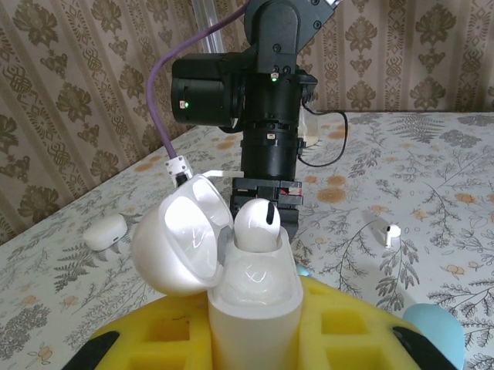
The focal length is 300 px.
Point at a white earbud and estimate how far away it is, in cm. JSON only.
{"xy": [256, 227], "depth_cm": 7.6}
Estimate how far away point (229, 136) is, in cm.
70.8
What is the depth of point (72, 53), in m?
0.55
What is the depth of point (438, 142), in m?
0.50
